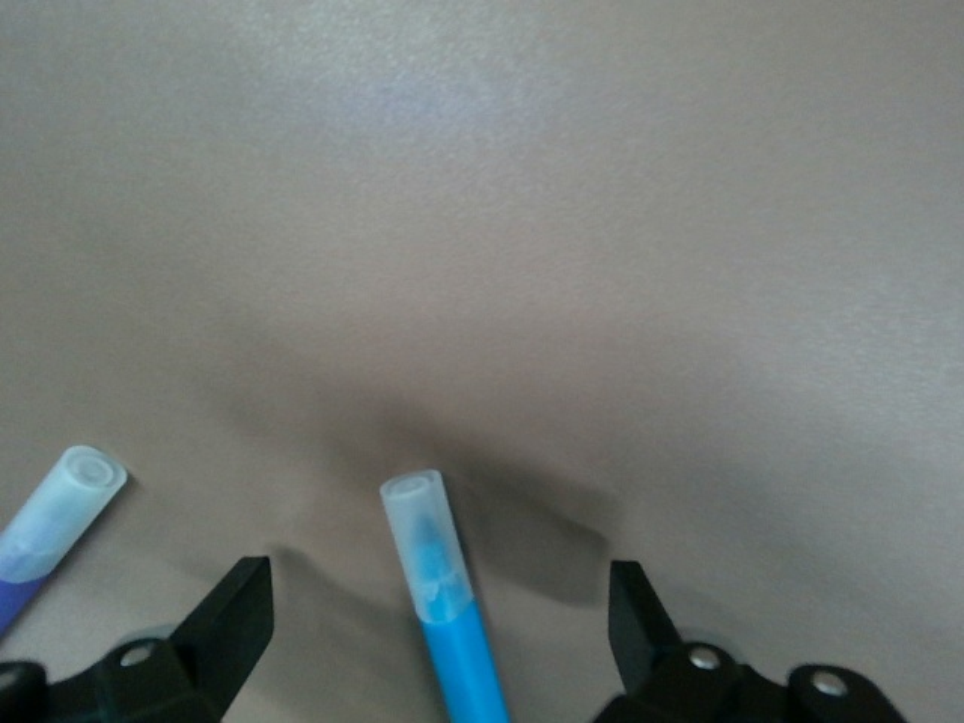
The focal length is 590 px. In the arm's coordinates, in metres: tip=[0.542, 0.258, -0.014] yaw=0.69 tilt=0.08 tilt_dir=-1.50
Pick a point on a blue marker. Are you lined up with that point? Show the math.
Blue marker: pixel (451, 631)
Spot straight below the gripper: (447, 576)
Offset right in the image ≈ 0.003 m
Offset up in the image ≈ -0.005 m
Image right, in the arm's axes = (cos(yaw), sin(yaw)) = (cos(0.69), sin(0.69)) = (0.771, 0.637)
Image up, in the arm's axes = (-sin(yaw), cos(yaw)) = (-0.637, 0.771)
Move = offset right × image right + offset up × image up = 0.003 × (0.771, 0.637) + (-0.005) × (-0.637, 0.771) = (0.005, -0.002) m
Goal = tip + move = (0.542, 0.258) + (0.005, -0.002) = (0.547, 0.256) m
Length of the move = √(0.005² + (-0.002)²) = 0.005 m
Lined up (within 0.02 m)? 0.005 < 0.02, so yes
